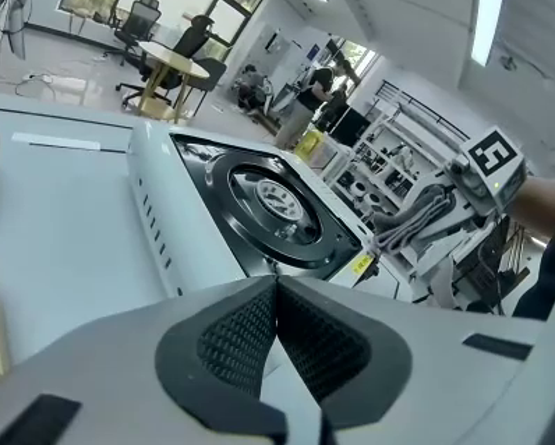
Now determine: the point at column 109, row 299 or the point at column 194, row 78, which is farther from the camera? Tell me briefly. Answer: It would be the point at column 194, row 78.
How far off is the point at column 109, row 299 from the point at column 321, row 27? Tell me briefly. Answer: About 19.2 ft, straight-line.
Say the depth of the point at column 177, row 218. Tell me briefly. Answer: Depth: 0.6 ft.
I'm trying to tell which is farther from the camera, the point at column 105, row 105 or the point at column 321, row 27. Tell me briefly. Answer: Farther: the point at column 321, row 27
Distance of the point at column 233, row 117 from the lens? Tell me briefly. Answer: Looks like 11.3 ft.
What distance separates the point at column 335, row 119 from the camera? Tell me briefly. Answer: About 8.6 ft.
